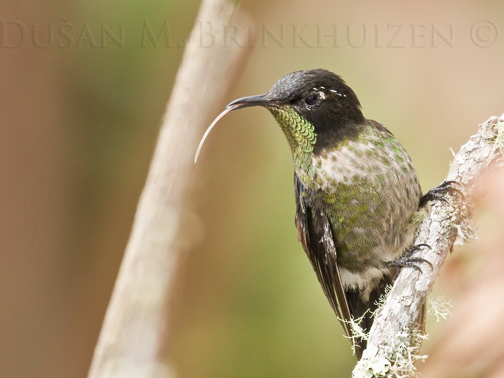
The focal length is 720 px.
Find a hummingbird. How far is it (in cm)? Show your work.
Pixel: (346, 193)
Edge pixels: (308, 71), (359, 358)
Apparent size = sqrt((359 - 308)^2 + (358 - 71)^2) = 291 px
Physical size ≈ 7.2 cm
Depth = focal length * physical size / apparent size = 720 * 7.2 / 291 = 17.8 cm
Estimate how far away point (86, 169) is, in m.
0.22
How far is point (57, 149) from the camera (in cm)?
21.4
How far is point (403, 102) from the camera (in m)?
0.22
